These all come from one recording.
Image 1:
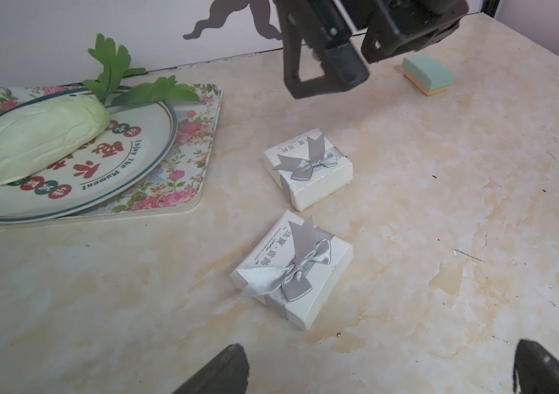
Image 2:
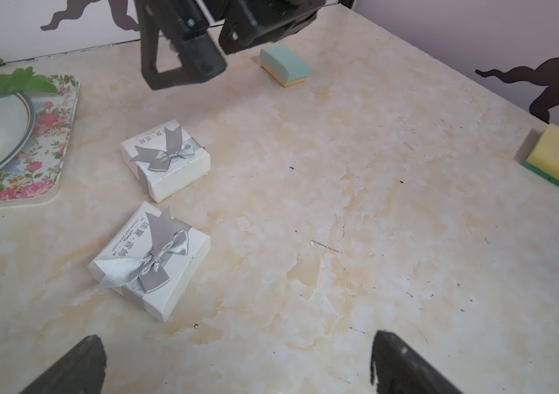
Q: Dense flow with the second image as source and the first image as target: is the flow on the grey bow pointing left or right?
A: right
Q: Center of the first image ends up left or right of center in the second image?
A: left
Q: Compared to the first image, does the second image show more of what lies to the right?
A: yes
